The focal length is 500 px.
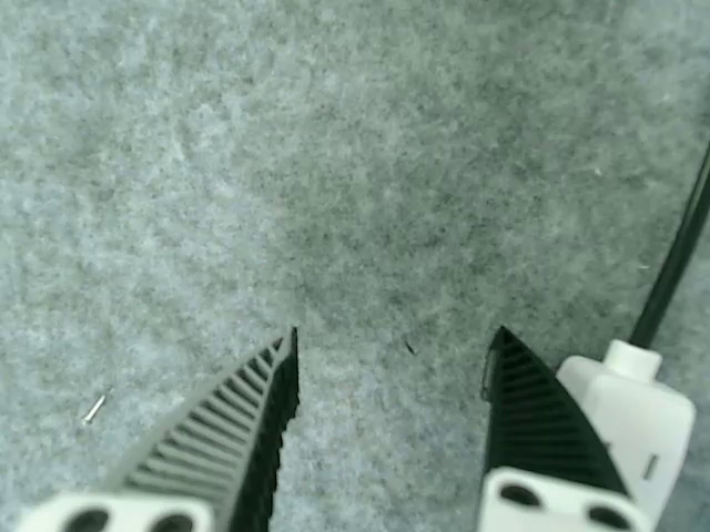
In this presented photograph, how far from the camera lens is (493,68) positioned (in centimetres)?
10.5

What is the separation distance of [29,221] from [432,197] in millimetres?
89

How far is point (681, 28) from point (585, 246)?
4.8cm

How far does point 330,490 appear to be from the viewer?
126mm

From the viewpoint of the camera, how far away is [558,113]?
0.107 meters

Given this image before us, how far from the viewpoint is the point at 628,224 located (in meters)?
0.113

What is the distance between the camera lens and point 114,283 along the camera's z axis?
0.377 feet

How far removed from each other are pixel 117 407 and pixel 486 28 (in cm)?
11.9

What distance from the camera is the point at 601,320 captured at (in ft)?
0.385

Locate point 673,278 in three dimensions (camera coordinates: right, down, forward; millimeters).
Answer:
(74, 4, 113)

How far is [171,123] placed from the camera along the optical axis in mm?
108

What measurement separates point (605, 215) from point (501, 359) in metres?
0.039

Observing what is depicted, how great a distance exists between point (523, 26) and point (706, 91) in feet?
0.137

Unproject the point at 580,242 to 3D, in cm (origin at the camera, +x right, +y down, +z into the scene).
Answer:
(5.3, -0.4, 11.3)

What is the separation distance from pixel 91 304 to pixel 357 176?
0.067 metres

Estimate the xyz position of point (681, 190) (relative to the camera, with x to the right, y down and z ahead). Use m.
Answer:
(0.074, -0.016, 0.111)

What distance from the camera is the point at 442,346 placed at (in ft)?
0.387

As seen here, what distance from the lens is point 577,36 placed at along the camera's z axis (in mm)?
104
